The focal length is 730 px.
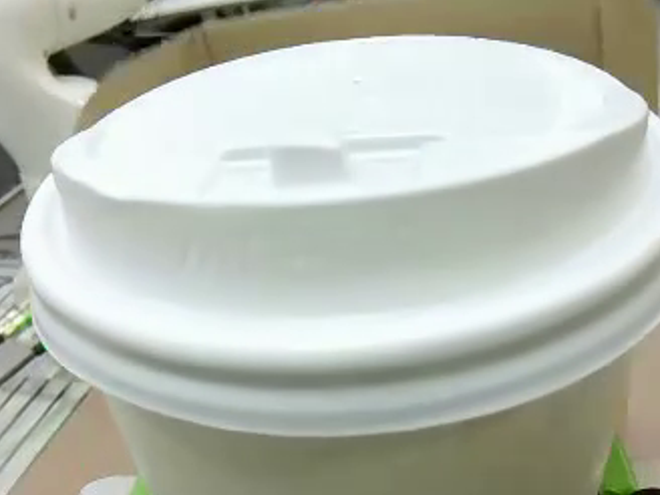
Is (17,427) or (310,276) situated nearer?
(310,276)

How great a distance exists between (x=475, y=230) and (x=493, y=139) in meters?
0.013

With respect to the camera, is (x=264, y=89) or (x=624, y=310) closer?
(x=624, y=310)

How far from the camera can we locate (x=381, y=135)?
7.9 centimetres

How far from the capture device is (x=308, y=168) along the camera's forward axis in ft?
0.228

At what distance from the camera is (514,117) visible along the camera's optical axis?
0.259ft

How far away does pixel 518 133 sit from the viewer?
7.4 centimetres

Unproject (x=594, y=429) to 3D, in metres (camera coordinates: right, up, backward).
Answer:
(0.032, -0.022, -0.084)

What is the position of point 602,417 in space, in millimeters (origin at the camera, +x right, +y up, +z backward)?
(33, -21, -85)

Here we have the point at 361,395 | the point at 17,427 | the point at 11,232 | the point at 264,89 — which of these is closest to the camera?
the point at 361,395

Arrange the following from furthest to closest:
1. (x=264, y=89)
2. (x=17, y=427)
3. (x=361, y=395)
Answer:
1. (x=17, y=427)
2. (x=264, y=89)
3. (x=361, y=395)

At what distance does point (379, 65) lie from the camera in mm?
105

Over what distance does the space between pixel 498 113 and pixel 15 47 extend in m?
0.562

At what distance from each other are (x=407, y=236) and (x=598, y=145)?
2.3 cm

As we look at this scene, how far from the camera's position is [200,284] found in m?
0.069

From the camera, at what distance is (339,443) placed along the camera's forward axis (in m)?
0.071

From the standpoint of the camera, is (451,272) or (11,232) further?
(11,232)

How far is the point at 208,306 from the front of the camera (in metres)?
0.069

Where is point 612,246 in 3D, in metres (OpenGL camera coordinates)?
(0.028, 0.000, -0.071)

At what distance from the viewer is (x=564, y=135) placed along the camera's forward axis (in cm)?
7.1

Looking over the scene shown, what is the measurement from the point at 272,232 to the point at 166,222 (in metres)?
0.011

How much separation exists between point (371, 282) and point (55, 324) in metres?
0.037
